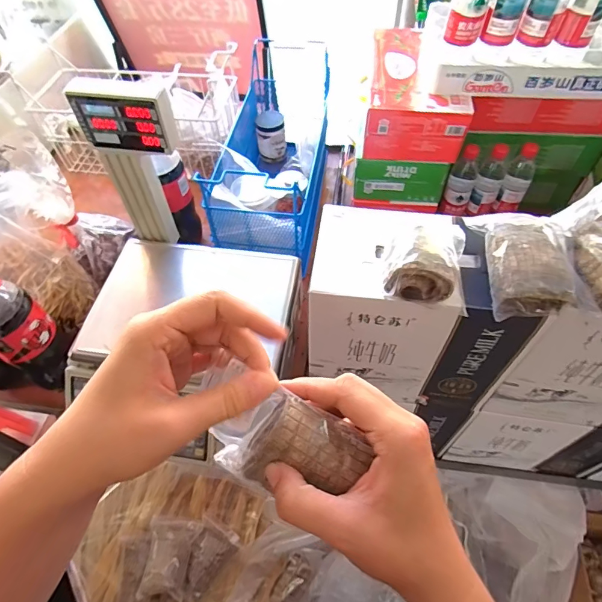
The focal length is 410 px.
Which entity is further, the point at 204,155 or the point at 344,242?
the point at 204,155

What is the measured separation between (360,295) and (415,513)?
0.214 meters

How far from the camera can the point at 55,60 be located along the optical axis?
3.617 ft

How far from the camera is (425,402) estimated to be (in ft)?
1.813

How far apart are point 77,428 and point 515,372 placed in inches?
17.28

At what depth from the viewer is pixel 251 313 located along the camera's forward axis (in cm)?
24.2

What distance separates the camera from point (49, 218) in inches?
32.09

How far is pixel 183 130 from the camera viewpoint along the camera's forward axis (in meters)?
1.043

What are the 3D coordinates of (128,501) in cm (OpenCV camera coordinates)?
(-33.5, 38.9, 80.2)

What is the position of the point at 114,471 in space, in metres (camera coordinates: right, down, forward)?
(-0.095, 0.086, 0.209)

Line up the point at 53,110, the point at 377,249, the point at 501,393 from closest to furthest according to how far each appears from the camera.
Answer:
the point at 377,249, the point at 501,393, the point at 53,110

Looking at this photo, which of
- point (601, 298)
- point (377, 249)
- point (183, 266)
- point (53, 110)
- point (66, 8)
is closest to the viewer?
point (601, 298)

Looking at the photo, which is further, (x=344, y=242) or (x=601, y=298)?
(x=344, y=242)

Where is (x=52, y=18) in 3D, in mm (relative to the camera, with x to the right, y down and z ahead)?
(-707, -805, 1176)

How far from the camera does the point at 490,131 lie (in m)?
0.886

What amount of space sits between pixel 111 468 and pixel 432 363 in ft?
1.186

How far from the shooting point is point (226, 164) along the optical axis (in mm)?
921

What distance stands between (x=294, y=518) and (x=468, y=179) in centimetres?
92.1

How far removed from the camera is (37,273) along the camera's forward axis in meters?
0.786

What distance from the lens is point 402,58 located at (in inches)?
34.37

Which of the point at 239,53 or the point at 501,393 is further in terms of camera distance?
the point at 239,53

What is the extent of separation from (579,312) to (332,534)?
0.294 metres

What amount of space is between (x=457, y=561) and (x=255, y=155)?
1135mm
